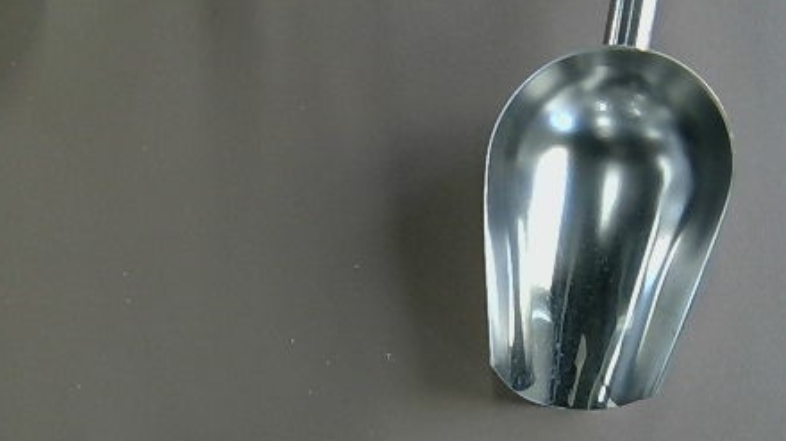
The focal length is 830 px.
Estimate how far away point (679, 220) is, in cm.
33.1
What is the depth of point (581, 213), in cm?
34.2
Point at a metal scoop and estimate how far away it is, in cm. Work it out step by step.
Pixel: (610, 149)
Opposite edges: (490, 145), (729, 145)
Span in the image = 729 - 490 = 239 px
Physical span ~ 9.2 cm
Depth = focal length * physical span / span in the image = 830 * 9.2 / 239 = 31.9 cm
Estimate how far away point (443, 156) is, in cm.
36.9
